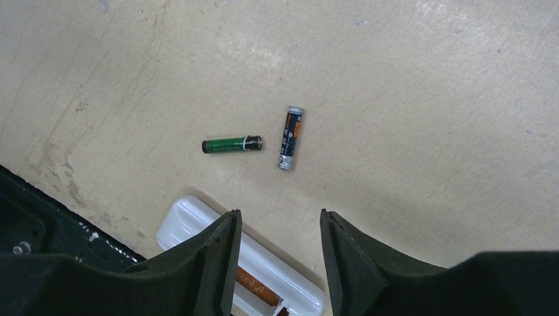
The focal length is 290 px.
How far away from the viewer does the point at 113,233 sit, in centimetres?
24.8
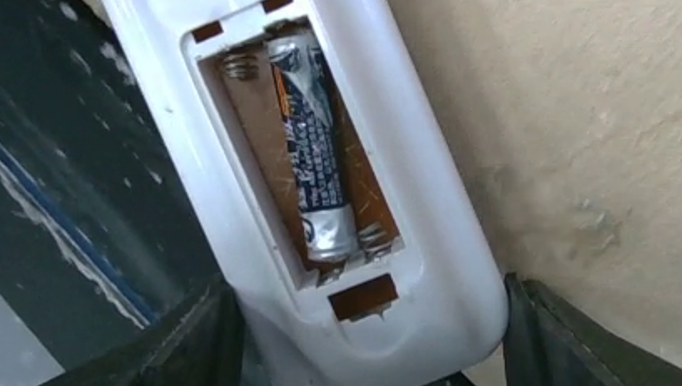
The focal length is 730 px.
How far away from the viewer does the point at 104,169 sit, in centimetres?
21.7
